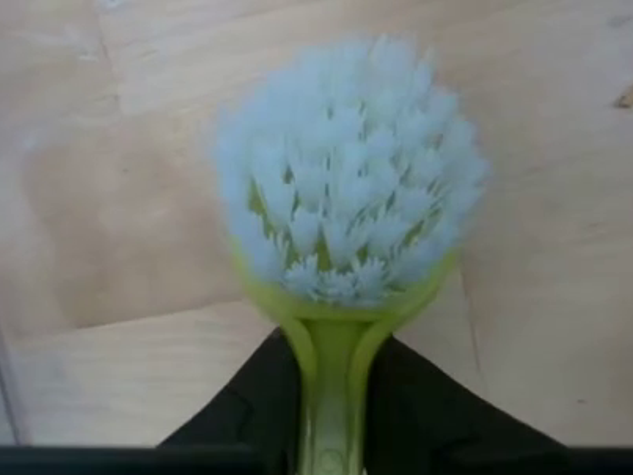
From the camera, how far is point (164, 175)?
0.121 meters

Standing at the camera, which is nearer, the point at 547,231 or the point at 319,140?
the point at 319,140

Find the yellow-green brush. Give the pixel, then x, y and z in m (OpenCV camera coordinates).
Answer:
(341,224), at (0.004, -0.002, 0.083)

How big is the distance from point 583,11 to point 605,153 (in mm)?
28

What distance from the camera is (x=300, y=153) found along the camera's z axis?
3.37 inches

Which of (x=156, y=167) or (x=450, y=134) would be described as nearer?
(x=450, y=134)

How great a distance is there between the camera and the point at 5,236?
0.129 metres

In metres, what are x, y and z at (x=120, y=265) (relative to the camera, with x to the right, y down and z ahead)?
(-0.051, 0.007, 0.126)

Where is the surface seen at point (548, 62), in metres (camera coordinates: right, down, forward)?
(0.046, -0.035, 0.106)

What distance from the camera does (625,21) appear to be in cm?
10.4

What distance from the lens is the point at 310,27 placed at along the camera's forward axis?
11.1cm

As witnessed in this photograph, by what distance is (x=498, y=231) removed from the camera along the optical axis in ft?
0.372

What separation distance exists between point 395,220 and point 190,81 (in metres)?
0.062

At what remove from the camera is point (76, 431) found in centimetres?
13.6

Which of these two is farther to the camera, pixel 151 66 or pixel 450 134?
pixel 151 66

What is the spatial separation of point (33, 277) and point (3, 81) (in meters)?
0.051

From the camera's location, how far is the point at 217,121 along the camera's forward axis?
11.7cm

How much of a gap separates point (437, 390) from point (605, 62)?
75mm
